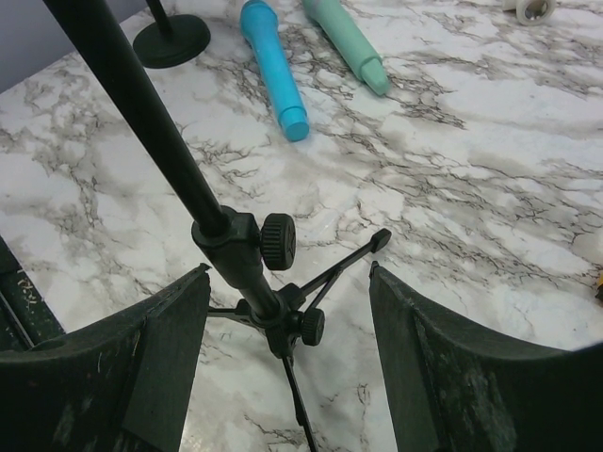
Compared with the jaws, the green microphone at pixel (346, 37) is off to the right.
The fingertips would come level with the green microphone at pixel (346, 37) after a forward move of 35 cm.
